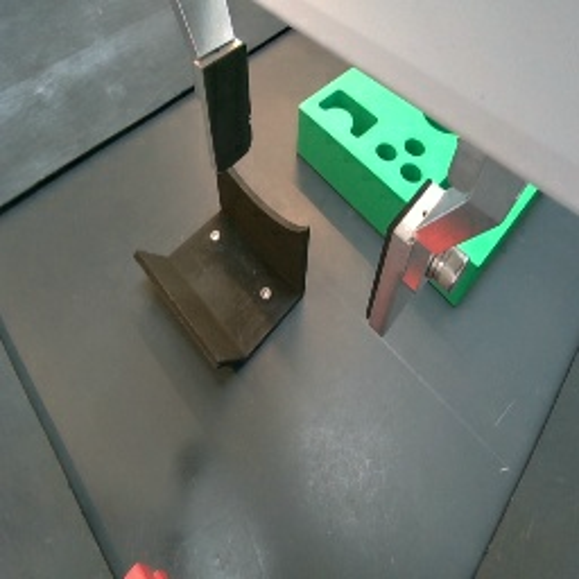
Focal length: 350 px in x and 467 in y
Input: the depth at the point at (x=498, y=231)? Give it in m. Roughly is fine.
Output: approximately 0.32 m
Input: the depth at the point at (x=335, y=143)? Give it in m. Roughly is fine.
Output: approximately 0.38 m
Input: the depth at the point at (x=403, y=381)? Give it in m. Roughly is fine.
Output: approximately 0.31 m
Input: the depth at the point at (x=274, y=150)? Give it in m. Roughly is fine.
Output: approximately 0.44 m
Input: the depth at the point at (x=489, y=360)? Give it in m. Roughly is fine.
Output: approximately 0.32 m
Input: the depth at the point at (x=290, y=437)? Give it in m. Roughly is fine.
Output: approximately 0.29 m
